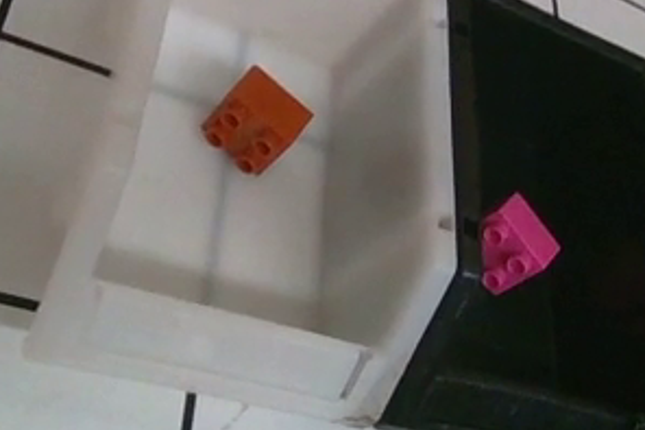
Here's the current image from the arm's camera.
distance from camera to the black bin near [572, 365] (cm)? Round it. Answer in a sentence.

The camera sees the black bin near [572, 365] at a depth of 38 centimeters.

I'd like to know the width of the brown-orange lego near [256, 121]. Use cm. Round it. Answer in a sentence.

The brown-orange lego near [256, 121] has a width of 3 centimeters.

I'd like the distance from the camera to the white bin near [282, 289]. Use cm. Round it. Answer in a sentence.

The camera is separated from the white bin near [282, 289] by 34 centimeters.

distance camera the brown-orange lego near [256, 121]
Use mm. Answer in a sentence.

The z-distance from the camera to the brown-orange lego near [256, 121] is 337 millimeters.

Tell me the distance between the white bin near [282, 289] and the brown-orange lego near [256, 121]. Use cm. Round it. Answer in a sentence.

The vector from the white bin near [282, 289] to the brown-orange lego near [256, 121] has a length of 7 centimeters.

